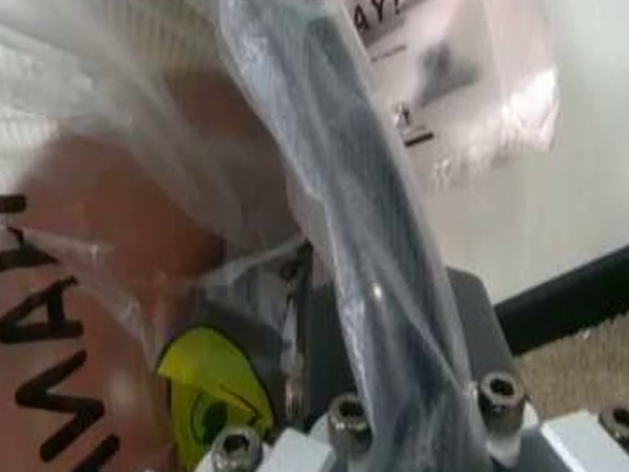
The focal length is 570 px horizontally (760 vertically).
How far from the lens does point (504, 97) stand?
352mm

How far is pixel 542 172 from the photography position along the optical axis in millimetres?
440

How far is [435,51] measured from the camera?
36.3 centimetres

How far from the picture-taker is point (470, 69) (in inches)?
14.07

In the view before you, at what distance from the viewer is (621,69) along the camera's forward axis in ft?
1.305

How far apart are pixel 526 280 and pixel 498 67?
0.188 m

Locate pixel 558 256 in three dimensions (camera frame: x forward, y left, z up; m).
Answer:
(0.471, -0.203, -0.013)

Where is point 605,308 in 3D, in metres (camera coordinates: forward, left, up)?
(0.481, -0.249, -0.047)

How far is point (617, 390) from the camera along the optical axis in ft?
1.470

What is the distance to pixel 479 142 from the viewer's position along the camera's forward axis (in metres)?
0.374

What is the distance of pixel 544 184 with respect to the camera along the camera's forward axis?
0.445m

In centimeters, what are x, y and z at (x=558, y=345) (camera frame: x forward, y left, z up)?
(49.9, -21.6, -7.3)

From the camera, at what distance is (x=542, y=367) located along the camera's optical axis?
1.627ft
